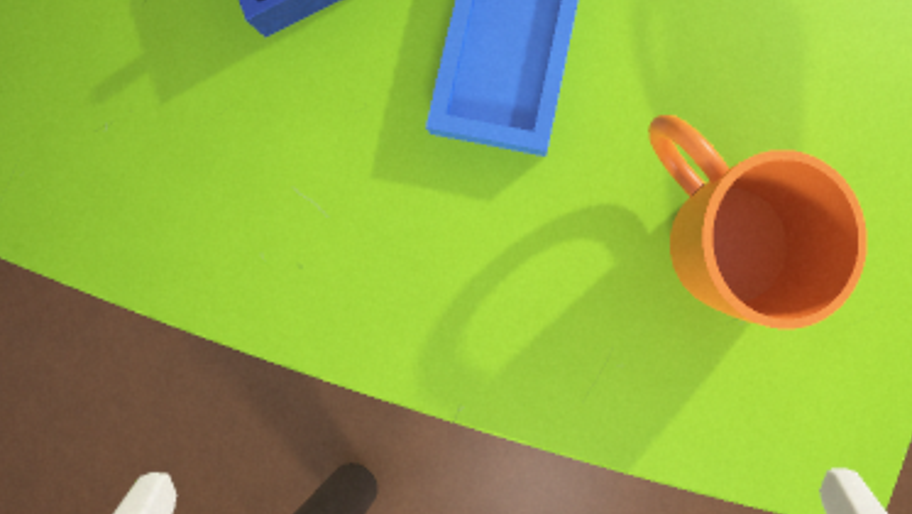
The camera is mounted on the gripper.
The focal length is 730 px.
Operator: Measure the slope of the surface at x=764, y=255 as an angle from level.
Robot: 0 deg.
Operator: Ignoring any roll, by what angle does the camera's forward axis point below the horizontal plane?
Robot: 84 deg.
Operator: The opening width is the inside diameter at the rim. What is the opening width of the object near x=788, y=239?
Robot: 6.4 cm.
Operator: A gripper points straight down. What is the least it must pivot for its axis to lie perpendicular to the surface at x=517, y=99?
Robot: 0 deg.
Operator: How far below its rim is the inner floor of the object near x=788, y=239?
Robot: 8.0 cm.
